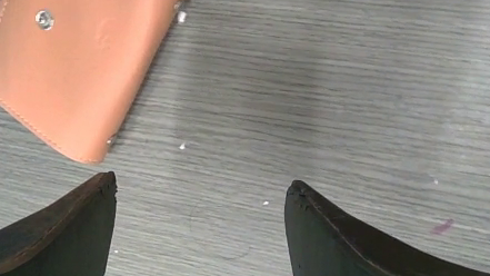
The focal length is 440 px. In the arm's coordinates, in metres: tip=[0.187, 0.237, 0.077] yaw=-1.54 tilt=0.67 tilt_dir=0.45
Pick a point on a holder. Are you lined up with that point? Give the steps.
Holder: pixel (83, 37)
Going straight down, the gripper lands at: (240, 141)
Offset right in the picture ≈ -0.066 m
Offset up in the picture ≈ 0.047 m
Picture right, in the arm's axes = (cos(yaw), sin(yaw)) = (cos(-1.54), sin(-1.54)) = (0.031, -1.000)
Picture up, in the arm's axes = (-sin(yaw), cos(yaw)) = (1.000, 0.031)
Move = offset right * picture right + offset up * picture up = -0.066 * (0.031, -1.000) + 0.047 * (1.000, 0.031) = (0.045, 0.067) m
Target = tip + move = (0.187, 0.237) + (0.045, 0.067) = (0.232, 0.304) m
Distance to move = sqrt(0.045^2 + 0.067^2) = 0.081 m
Lined up (within 0.02 m)? 0.081 >= 0.02, so no
